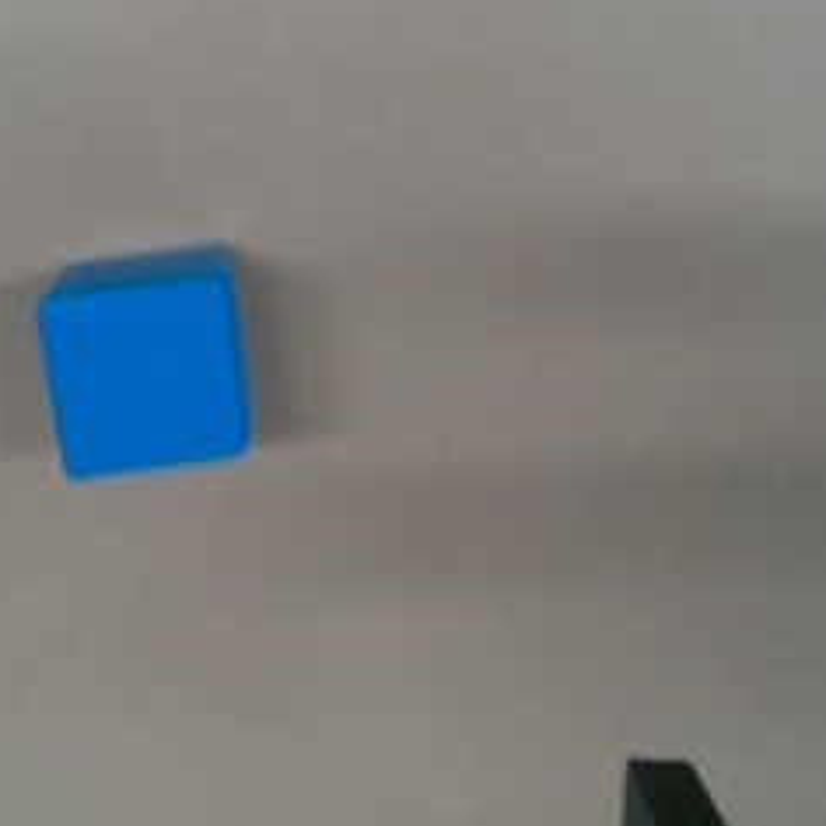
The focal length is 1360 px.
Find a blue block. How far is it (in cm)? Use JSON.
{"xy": [134, 330], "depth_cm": 34.8}
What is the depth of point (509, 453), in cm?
41.1
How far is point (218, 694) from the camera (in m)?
0.426
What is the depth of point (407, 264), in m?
0.397
